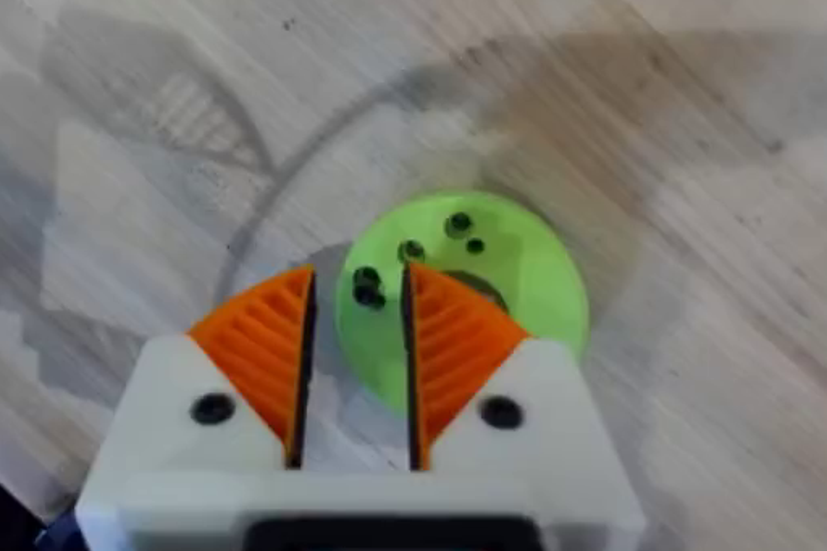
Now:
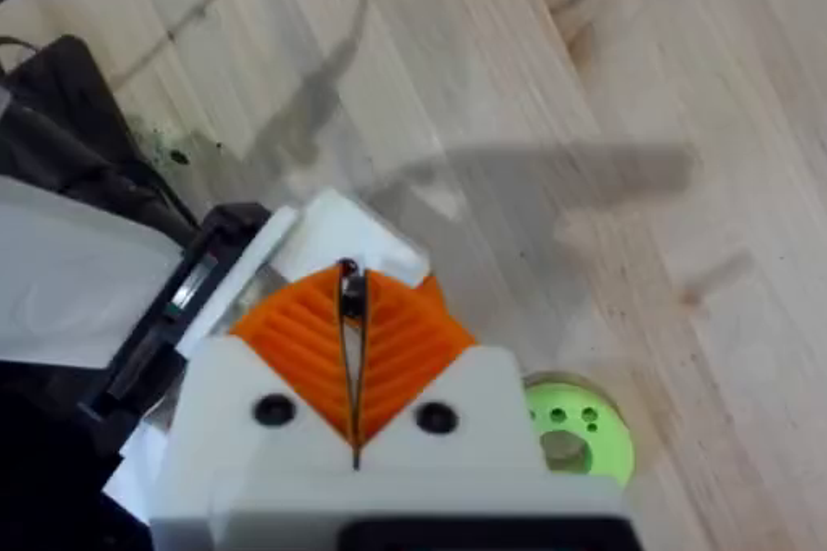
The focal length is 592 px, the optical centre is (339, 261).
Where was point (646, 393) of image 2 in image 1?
[600, 167]
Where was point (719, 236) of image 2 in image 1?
out of view
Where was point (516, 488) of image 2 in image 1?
on the gripper
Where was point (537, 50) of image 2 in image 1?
out of view
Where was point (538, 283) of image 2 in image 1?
[335, 61]
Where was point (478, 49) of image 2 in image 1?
out of view
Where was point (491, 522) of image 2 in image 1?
on the gripper
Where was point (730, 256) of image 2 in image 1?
out of view
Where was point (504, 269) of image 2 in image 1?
[274, 63]
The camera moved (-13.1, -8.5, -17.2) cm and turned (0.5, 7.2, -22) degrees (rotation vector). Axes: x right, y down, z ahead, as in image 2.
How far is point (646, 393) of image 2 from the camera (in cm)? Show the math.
Match in image 1: (600, 167)
Lens distortion: small
Corrected for the turn = (600, 167) rotated by (-0.5, -7.2, 22) degrees = (531, 262)
Disparity in y = 262 - 393 = -131 px
Pixels from centre = 262 - 261 = 1 px
Depth = (focal length * move down - pixels from centre * move ahead) / disparity = (592 * (-8.5) - 1 * (-17.2)) / (-131) = (-5032 - (-17.2)) / (-131) = -5014.8 / (-131) = 38.3 cm
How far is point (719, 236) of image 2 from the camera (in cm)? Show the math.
Match in image 1: out of view, so can't triangulate
Depth by eye: about 36.0 cm
